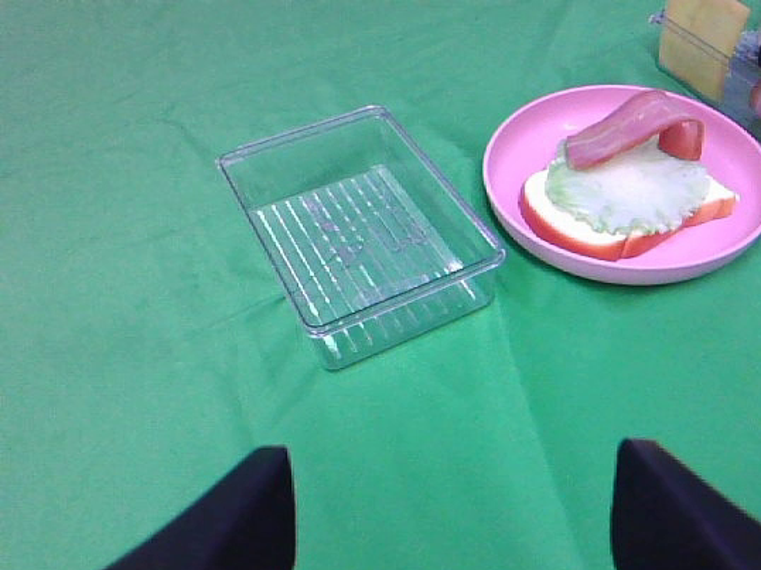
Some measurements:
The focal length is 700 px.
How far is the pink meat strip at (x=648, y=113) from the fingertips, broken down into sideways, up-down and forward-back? 15.0cm to the right, 2.4cm up and 42.0cm forward in the gripper frame.
